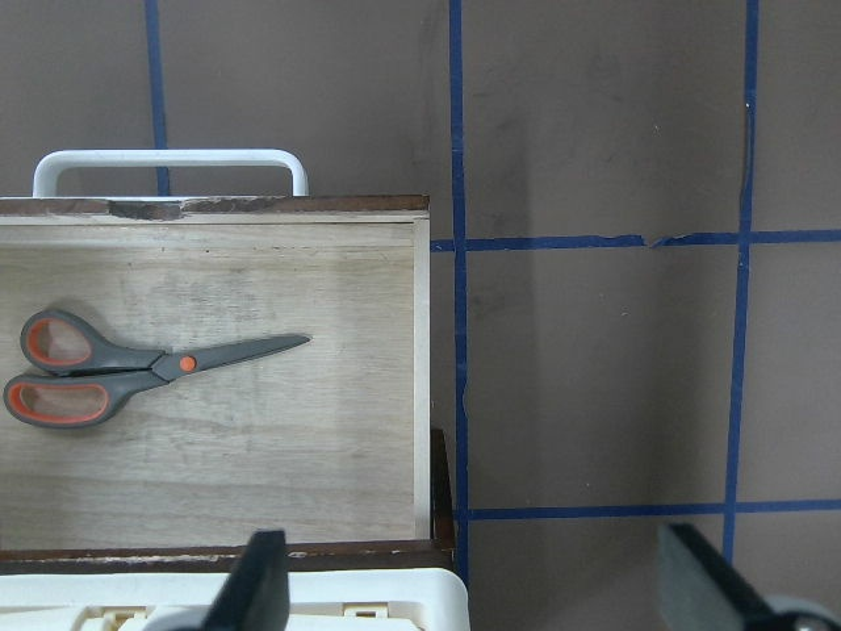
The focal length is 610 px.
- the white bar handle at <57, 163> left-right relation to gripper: left
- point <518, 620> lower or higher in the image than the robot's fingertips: lower
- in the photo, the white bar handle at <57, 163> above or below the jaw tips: above
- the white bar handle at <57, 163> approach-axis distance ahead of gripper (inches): 8.7
